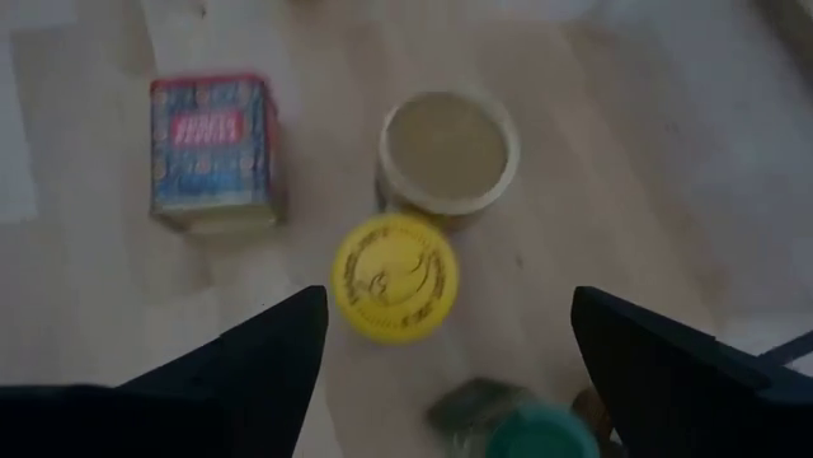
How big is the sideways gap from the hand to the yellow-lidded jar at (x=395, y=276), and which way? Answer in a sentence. Measured sideways from the fingers, the position of the yellow-lidded jar at (x=395, y=276) is 0.6 inches left.
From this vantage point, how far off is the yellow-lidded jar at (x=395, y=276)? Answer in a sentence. The yellow-lidded jar at (x=395, y=276) has a depth from the camera of 6.0 inches.
